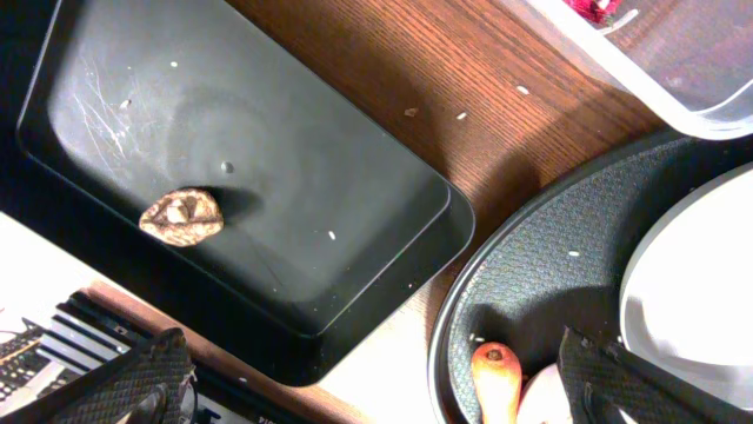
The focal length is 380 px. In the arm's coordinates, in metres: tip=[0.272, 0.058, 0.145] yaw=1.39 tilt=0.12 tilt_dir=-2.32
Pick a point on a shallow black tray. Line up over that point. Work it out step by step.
Shallow black tray: at (537, 284)
Going straight down, the gripper lands at: (400, 173)
Error right in the image ≈ 0.095 m
Error up in the image ≈ -0.075 m
Image right, in the arm's axes = (cos(yaw), sin(yaw)) = (cos(1.39), sin(1.39)) = (0.180, 0.984)
Image up, in the arm's axes = (-sin(yaw), cos(yaw)) = (-0.984, 0.180)
Move = error right * image right + error up * image up = 0.095 * (0.180, 0.984) + (-0.075) * (-0.984, 0.180) = (0.091, 0.080) m
New position = tip + move = (0.272, 0.058) + (0.091, 0.080) = (0.363, 0.138) m
Length of the move = sqrt(0.091^2 + 0.080^2) = 0.121 m
Already lined up (within 0.02 m)? 0.121 >= 0.02, so no
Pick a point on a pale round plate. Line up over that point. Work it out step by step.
Pale round plate: at (686, 292)
Going straight down, the gripper lands at: (400, 173)
Error right in the image ≈ 0.190 m
Error up in the image ≈ -0.074 m
Image right, in the arm's axes = (cos(yaw), sin(yaw)) = (cos(1.39), sin(1.39)) = (0.180, 0.984)
Image up, in the arm's axes = (-sin(yaw), cos(yaw)) = (-0.984, 0.180)
Move = error right * image right + error up * image up = 0.190 * (0.180, 0.984) + (-0.074) * (-0.984, 0.180) = (0.107, 0.174) m
New position = tip + move = (0.272, 0.058) + (0.107, 0.174) = (0.379, 0.232) m
Length of the move = sqrt(0.107^2 + 0.174^2) = 0.204 m
Already lined up (within 0.02 m)? 0.204 >= 0.02, so no
